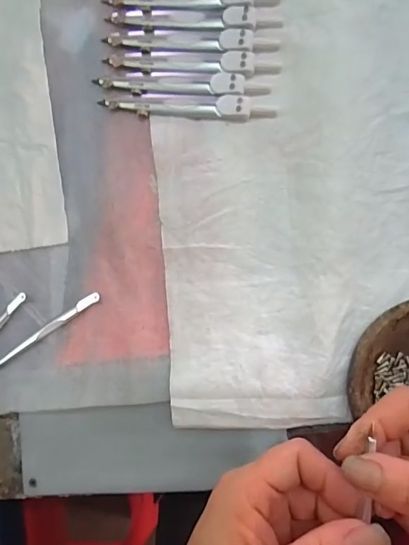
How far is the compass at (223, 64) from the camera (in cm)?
30.1
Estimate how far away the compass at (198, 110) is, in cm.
30.0
